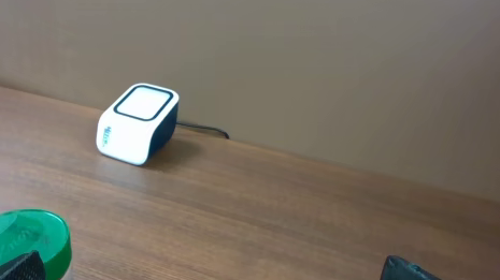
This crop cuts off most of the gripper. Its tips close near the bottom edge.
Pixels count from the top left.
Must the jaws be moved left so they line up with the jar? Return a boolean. True
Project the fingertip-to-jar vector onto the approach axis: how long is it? 12.6 cm.
